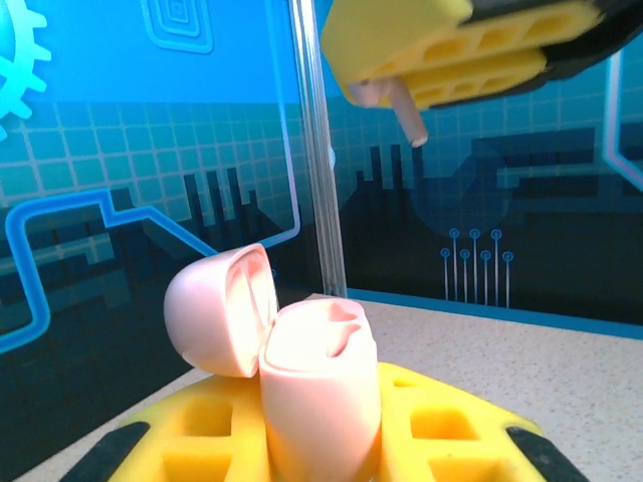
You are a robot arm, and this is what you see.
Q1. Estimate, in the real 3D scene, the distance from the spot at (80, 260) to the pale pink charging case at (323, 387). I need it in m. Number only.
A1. 0.515

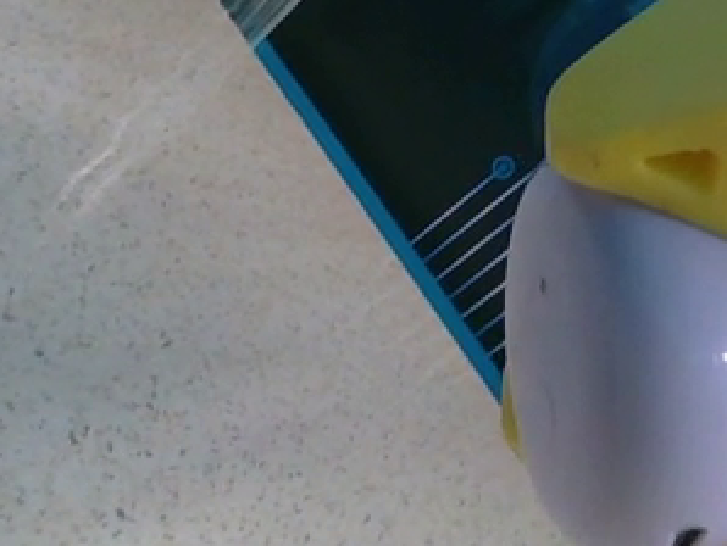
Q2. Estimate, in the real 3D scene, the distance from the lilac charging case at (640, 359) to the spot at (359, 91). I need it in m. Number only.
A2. 0.731

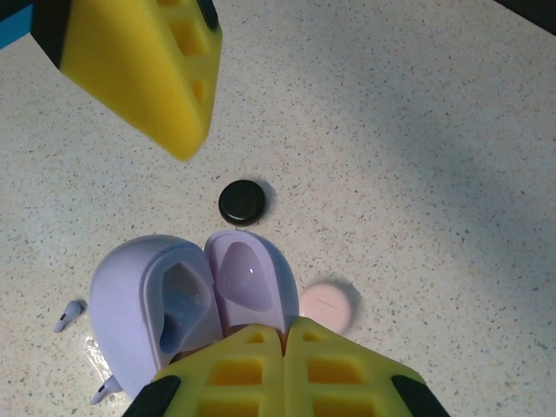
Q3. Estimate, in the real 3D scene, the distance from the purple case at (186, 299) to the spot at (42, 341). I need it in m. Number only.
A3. 0.329

